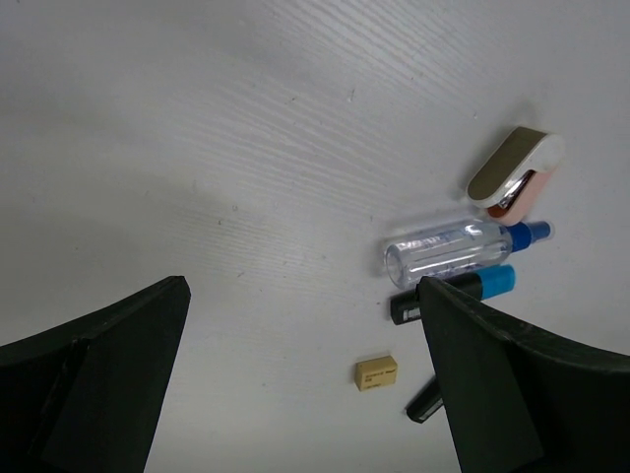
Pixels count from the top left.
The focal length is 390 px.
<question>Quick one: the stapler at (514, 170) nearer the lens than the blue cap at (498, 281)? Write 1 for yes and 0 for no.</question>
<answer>1</answer>
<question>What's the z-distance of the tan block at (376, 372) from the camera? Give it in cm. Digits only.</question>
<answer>31.3</answer>
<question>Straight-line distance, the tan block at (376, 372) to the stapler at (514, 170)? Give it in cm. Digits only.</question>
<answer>18.4</answer>
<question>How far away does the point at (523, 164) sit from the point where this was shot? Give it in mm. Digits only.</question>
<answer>243</answer>
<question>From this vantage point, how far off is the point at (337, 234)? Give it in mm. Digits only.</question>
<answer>253</answer>
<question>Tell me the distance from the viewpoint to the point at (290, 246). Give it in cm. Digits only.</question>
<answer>24.7</answer>
